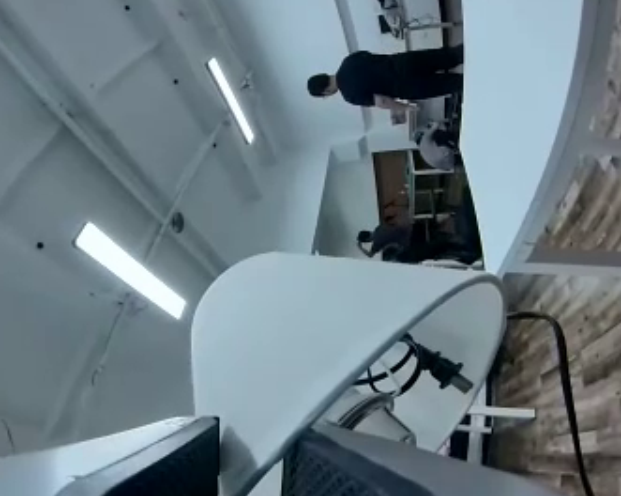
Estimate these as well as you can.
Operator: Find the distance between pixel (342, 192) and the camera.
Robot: 616.1 cm
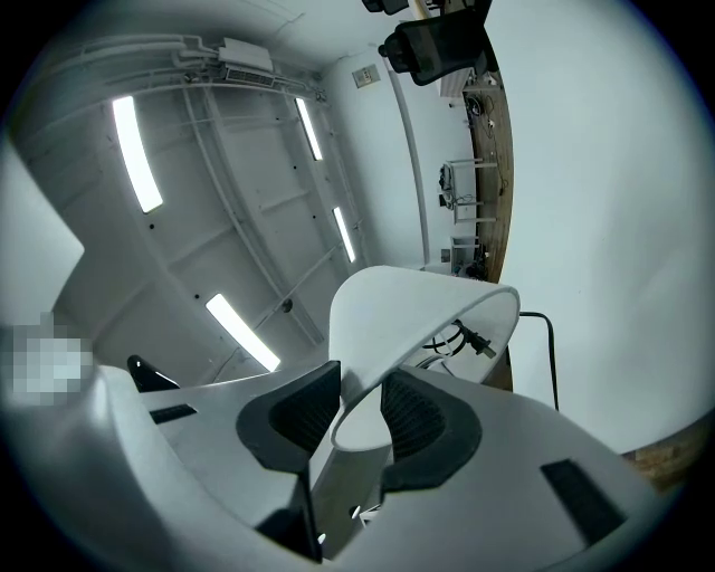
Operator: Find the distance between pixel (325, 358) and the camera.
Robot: 331.7 cm
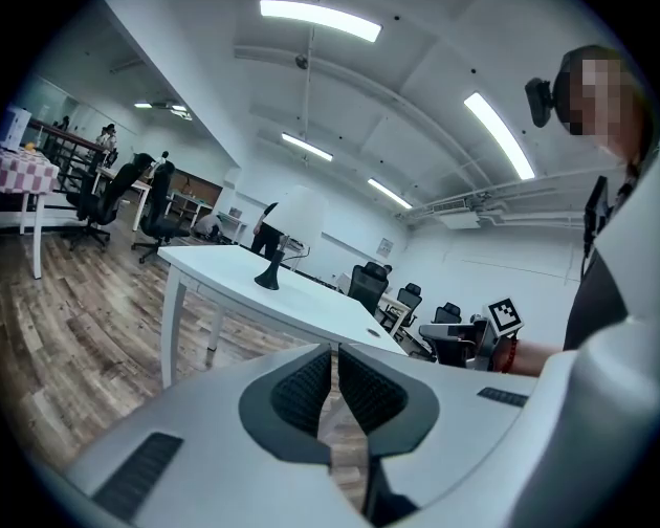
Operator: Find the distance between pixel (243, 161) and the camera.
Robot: 384.7 cm
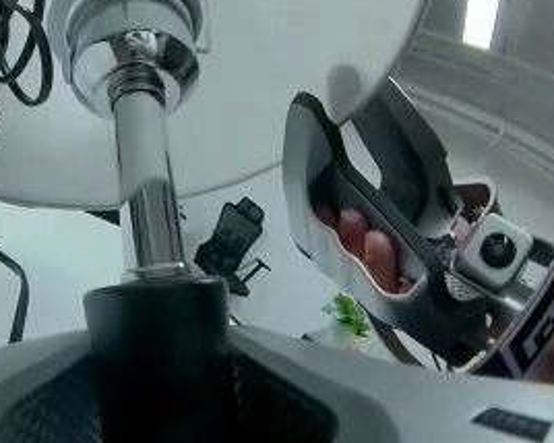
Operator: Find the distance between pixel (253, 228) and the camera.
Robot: 333.1 cm
